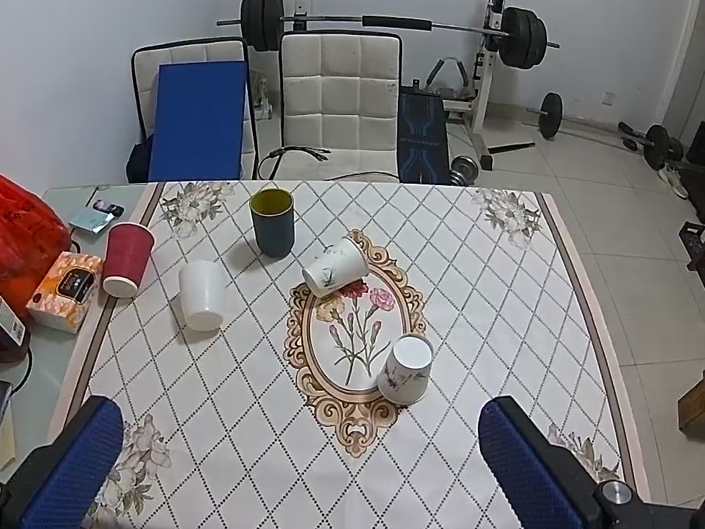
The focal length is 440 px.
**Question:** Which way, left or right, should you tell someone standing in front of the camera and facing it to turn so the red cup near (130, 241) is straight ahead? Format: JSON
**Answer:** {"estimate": "right"}

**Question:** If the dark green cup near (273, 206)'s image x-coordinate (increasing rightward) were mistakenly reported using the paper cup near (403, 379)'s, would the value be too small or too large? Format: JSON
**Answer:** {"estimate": "too large"}

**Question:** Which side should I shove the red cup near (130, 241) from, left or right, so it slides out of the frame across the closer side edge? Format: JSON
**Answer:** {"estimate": "right"}

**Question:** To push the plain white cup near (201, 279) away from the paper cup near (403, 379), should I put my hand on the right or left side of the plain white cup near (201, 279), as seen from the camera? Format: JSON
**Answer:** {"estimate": "right"}

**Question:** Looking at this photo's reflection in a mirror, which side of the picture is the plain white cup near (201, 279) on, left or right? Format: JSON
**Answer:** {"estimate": "right"}

